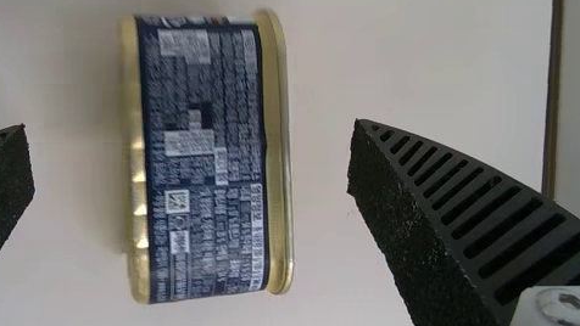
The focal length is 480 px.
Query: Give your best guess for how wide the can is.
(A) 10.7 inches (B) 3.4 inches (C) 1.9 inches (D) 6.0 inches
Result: C
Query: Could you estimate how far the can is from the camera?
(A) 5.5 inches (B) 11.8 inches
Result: A
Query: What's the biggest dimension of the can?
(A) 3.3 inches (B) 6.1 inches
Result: A
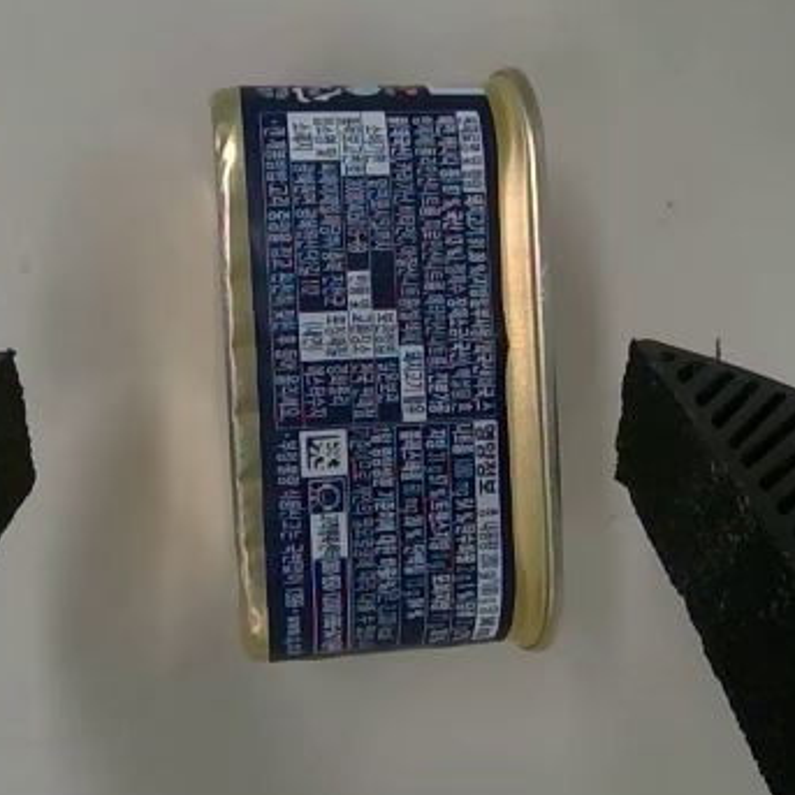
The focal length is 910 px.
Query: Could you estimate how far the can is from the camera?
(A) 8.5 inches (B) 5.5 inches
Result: B
